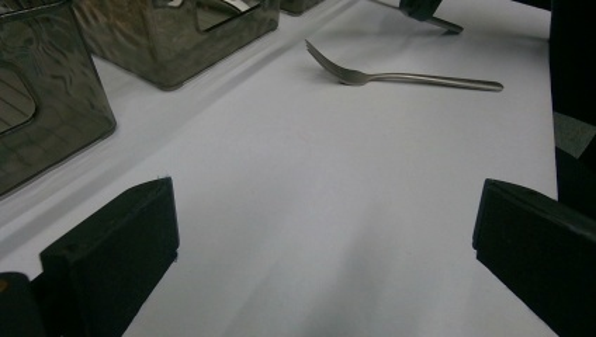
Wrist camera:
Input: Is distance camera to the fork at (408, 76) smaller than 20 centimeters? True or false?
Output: false
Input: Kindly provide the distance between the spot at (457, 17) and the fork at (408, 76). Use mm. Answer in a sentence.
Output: A straight line from the spot at (457, 17) to the fork at (408, 76) would be 195 millimeters long.
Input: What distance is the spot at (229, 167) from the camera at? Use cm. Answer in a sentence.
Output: Looking through the camera, the spot at (229, 167) is about 18.3 centimeters away.
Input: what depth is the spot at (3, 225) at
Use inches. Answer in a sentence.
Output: Measured from the camera, the spot at (3, 225) is 5.6 inches away.
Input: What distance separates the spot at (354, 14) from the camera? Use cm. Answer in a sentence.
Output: From the lens, the spot at (354, 14) is about 35.4 centimeters away.
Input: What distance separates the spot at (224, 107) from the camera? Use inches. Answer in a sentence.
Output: The spot at (224, 107) sits 8.6 inches from the camera.
